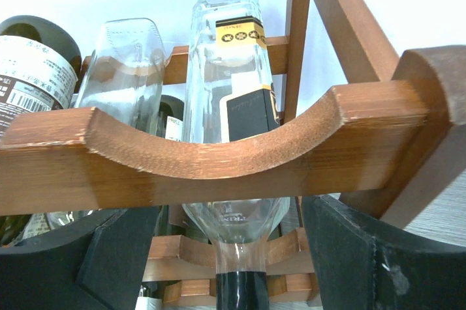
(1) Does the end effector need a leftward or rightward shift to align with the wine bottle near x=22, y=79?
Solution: left
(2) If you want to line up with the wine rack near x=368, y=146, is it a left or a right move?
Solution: right
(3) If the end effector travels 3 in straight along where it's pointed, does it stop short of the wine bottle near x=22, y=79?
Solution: yes
